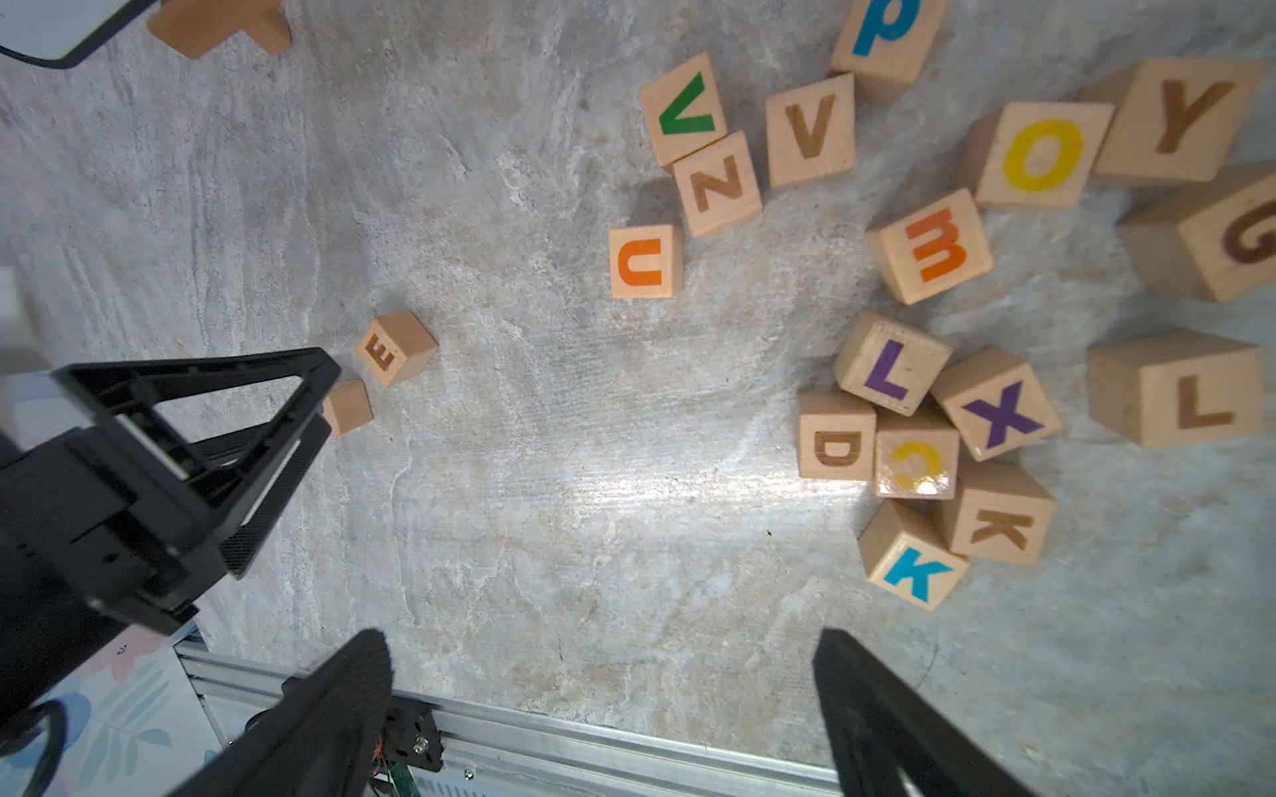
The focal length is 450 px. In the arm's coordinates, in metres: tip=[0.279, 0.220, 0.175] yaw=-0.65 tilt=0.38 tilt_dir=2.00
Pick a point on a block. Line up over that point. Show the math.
Block: at (1030, 153)
Where the gripper would land: (714, 414)
Error right in the picture ≈ 0.102 m
Error up in the picture ≈ 0.107 m
Picture right, in the arm's axes = (cos(yaw), sin(yaw)) = (cos(-0.65), sin(-0.65)) = (0.796, -0.605)
Picture up, in the arm's axes = (-sin(yaw), cos(yaw)) = (0.605, 0.796)
Move = error right × picture right + error up × picture up = 0.102 × (0.796, -0.605) + 0.107 × (0.605, 0.796) = (0.146, 0.023) m
Target = tip + move = (0.279, 0.220) + (0.146, 0.023) = (0.425, 0.243) m
Distance to move = √(0.146² + 0.023²) = 0.148 m
Lined up already (within 0.02 m)? 0.148 ≥ 0.02, so no
